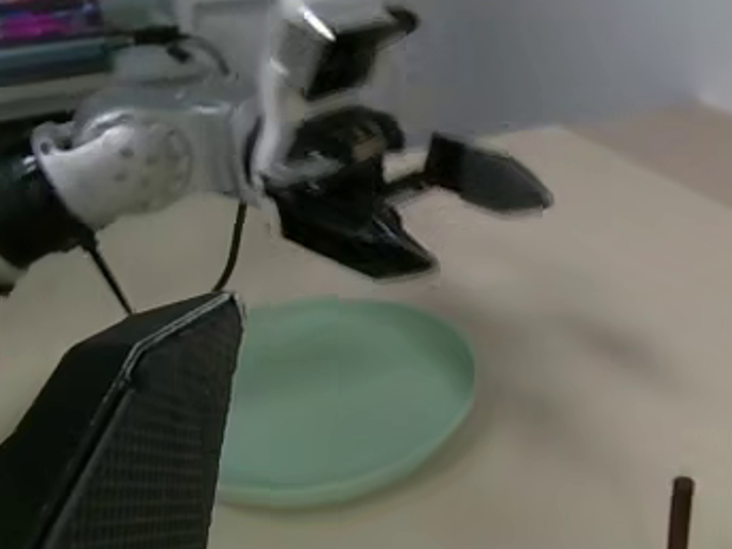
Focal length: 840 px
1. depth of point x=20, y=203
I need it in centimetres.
Roughly 43.4 centimetres.
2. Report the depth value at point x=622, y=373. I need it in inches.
About 19.3 inches.
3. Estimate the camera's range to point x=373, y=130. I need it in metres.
Roughly 0.406 metres.
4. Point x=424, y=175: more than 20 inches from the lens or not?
No.
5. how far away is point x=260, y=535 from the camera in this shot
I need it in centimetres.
Somewhere near 40.5 centimetres.
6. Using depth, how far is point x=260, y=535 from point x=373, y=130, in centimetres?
They're about 19.9 centimetres apart.
